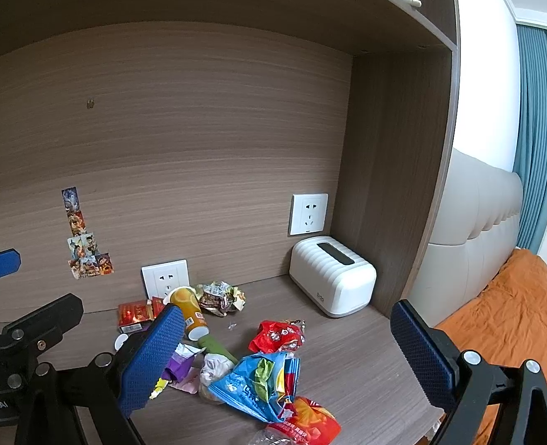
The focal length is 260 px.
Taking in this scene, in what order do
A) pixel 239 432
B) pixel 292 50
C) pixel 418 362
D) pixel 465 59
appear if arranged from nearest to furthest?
pixel 418 362
pixel 239 432
pixel 292 50
pixel 465 59

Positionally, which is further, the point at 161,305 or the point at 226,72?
the point at 161,305

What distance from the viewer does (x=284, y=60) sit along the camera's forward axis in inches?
14.99

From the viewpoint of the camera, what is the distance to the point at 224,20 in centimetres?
29.8

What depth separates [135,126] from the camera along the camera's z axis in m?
0.32

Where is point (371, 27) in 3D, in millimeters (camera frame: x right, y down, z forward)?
(140, -294, 276)

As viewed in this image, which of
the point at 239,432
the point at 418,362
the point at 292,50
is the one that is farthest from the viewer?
the point at 292,50

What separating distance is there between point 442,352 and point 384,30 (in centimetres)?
40.8

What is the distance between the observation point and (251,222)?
0.48 metres

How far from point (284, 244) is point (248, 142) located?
0.23 meters

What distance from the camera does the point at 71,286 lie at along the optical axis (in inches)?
13.64

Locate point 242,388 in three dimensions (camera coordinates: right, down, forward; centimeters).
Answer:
(-3.7, 18.4, 23.8)

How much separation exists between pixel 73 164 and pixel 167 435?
15.61 inches

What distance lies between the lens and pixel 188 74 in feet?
1.07

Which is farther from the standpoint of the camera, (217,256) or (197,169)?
(217,256)

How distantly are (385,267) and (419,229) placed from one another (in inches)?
4.19

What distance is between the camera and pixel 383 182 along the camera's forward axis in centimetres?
42.8

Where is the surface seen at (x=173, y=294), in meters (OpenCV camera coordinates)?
(-0.176, 0.123, 0.407)

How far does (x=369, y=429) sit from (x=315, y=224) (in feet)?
1.35

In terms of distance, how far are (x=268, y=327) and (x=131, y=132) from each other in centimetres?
35.3

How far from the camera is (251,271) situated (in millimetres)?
524

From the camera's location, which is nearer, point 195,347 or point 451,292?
point 195,347

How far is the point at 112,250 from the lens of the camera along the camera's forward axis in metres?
0.37
